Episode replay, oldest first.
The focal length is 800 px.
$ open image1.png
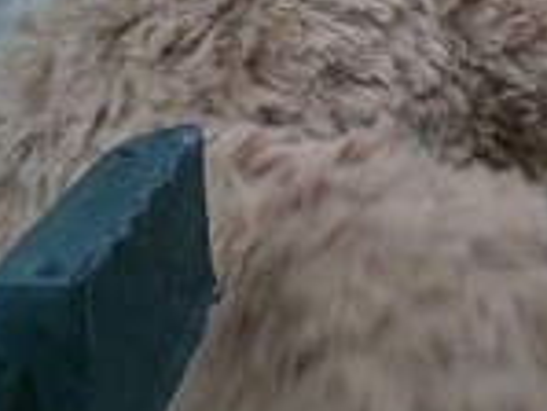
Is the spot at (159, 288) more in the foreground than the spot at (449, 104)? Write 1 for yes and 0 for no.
1
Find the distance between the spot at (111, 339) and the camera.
Approximately 7.7 cm.
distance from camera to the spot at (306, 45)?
Approximately 16.2 cm.
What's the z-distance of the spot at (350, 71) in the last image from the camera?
Approximately 15.9 cm.
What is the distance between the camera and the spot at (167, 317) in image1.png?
Approximately 9.1 cm.
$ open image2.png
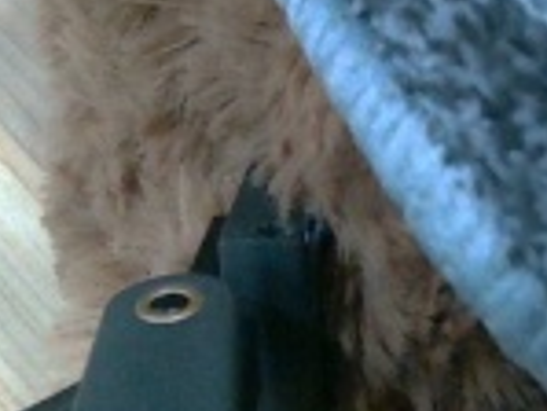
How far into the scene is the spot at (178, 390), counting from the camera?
Approximately 6.6 cm.
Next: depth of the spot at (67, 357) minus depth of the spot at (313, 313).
Approximately 7.6 cm.
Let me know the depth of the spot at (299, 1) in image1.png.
Approximately 16.4 cm.
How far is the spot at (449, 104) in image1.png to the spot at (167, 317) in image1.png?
Approximately 9.5 cm.
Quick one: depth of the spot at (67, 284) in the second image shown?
Approximately 16.2 cm.
